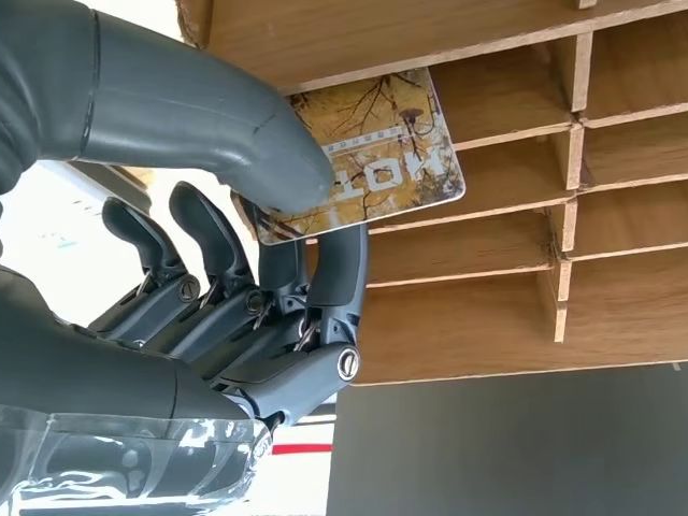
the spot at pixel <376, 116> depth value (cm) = 12
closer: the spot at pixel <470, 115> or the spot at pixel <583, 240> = spot at pixel <470, 115>
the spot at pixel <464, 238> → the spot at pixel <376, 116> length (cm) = 7
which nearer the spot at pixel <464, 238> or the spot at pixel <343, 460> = spot at pixel <464, 238>
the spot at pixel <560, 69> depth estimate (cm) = 12
